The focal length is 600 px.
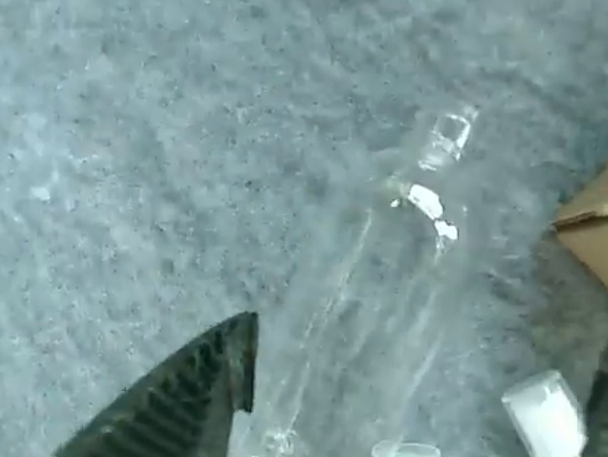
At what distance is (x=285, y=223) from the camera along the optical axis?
0.579 feet

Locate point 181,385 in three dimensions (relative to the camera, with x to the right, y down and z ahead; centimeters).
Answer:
(-2.0, 2.6, 10.1)

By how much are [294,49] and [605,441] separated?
0.132 m

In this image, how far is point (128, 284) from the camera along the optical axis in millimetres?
181

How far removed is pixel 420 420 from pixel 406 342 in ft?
0.071

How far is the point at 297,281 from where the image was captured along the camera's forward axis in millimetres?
175

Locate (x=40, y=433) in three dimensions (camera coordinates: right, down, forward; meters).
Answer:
(-0.077, 0.060, 0.181)

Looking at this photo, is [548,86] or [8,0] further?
[8,0]

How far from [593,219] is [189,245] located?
0.355 feet

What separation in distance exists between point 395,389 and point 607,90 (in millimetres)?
102

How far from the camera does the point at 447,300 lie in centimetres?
17.0

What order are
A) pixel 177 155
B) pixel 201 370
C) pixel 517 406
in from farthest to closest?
pixel 177 155, pixel 517 406, pixel 201 370

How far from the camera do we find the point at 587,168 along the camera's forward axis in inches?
6.58

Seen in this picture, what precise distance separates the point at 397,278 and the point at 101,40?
0.379ft

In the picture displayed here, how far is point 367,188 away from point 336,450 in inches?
2.92

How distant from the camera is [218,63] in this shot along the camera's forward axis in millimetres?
182

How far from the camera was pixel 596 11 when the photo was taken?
16.9cm

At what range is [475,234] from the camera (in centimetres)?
17.0

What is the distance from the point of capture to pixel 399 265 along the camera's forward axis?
172 mm

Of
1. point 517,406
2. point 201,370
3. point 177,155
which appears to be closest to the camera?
point 201,370

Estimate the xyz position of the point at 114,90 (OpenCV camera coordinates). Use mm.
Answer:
(-58, -42, 185)

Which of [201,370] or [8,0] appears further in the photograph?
[8,0]

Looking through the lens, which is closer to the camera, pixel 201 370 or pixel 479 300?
pixel 201 370
